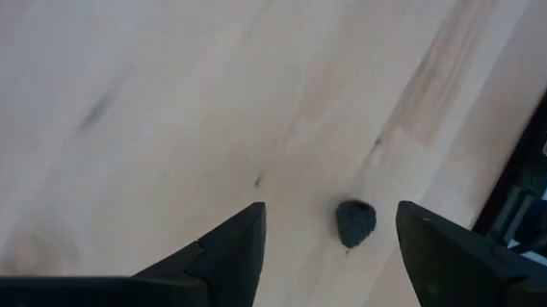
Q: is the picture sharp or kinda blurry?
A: kinda blurry and soft
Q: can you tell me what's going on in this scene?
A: a small dark roundish object, maybe a berry, sits on a pale wooden surface between two black gripper fingers. the wood has visible grain and a few darker marks, and there's part of something black at the right edge.
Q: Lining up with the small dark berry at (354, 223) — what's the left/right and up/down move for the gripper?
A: Right: 2.5 centimetres; down: 4.1 centimetres
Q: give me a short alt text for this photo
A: a black gripper reaching toward a small dark lump on a light wood surface.
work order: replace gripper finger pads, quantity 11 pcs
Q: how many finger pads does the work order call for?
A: it calls for 11 pcs.
